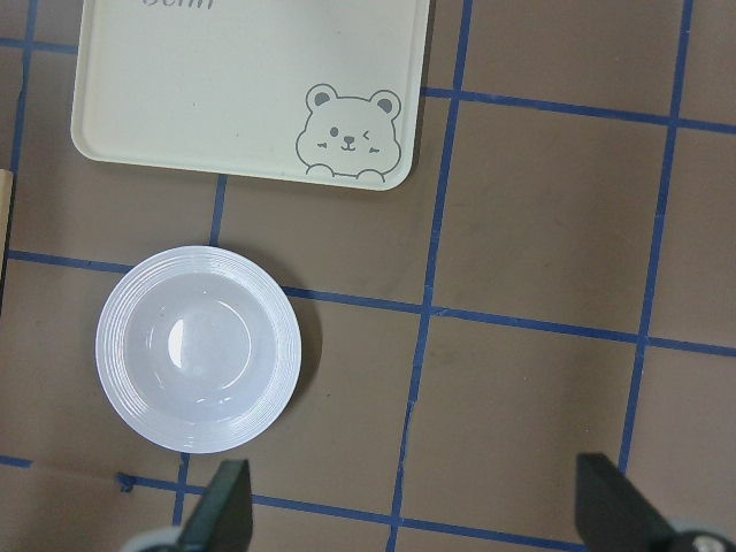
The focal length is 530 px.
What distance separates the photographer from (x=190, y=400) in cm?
59.1

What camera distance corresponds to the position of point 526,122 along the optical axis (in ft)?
1.908

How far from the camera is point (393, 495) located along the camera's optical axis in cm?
59.7

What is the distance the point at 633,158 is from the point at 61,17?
0.654 m

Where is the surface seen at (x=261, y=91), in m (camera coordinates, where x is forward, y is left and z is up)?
(0.589, 0.120, 0.203)

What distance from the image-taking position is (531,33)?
1.900ft

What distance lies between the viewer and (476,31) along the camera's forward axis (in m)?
0.581

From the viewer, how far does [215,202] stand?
1.959 ft

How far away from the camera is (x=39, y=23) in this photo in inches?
23.65

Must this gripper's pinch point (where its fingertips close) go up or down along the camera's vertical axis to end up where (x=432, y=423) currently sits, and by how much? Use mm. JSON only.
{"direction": "down", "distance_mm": 106}

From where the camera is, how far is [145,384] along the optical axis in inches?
22.99

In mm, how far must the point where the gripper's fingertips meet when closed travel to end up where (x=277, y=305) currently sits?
422

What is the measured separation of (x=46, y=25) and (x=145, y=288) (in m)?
0.323

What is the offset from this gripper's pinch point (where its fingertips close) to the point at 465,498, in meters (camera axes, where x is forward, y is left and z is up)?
(0.433, -0.093, -0.189)

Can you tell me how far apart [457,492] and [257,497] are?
224 mm

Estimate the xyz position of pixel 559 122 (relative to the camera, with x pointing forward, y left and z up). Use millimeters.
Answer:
(580, -205, 167)

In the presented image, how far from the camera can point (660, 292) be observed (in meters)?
0.580

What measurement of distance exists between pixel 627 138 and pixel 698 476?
37.8 cm

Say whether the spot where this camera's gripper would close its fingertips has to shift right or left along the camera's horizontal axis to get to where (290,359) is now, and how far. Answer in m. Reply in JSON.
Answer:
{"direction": "left", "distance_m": 0.097}

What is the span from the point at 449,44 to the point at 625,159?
8.97 inches

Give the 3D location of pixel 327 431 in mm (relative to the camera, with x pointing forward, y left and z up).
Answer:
(598, 48, -174)

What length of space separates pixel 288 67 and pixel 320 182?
0.431ft
